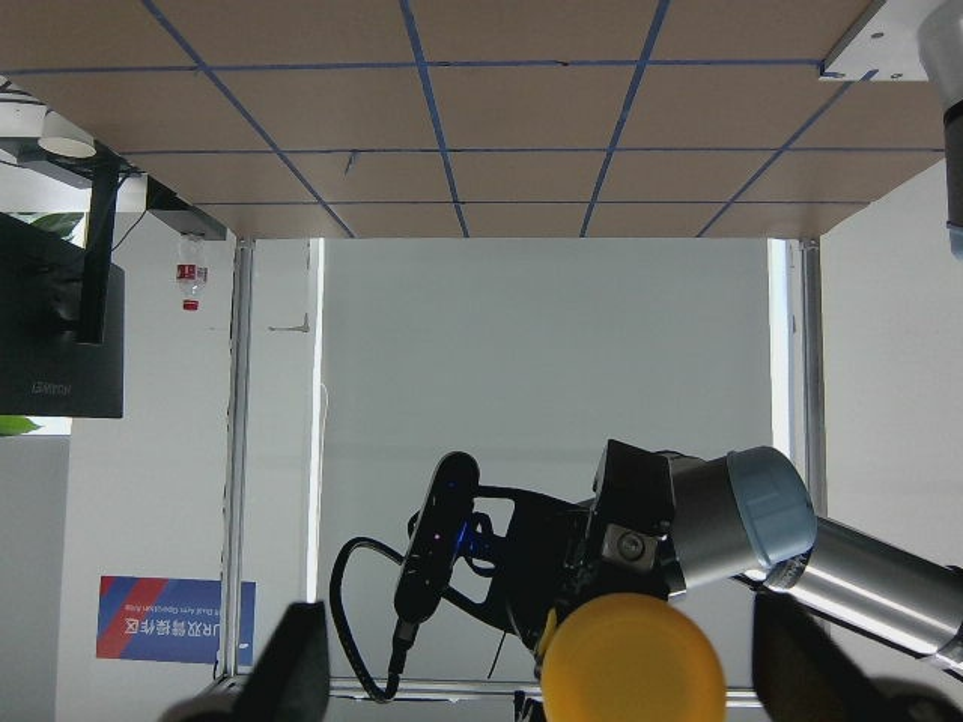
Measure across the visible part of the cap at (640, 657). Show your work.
Real size ~ 4.6 cm
Endpoints: (545, 657), (716, 657)
Apparent size = 716 - 545 = 171 px
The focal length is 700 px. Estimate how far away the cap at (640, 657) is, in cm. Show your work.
Depth = focal length * real size / apparent size = 700 * 4.6 / 171 = 18.8 cm
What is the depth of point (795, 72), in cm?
77.2
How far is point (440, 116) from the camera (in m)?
0.895
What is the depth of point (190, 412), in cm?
260.0
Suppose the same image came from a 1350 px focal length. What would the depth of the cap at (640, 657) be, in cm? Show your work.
Depth = focal length * real size / apparent size = 1350 * 4.6 / 171 = 36.3 cm
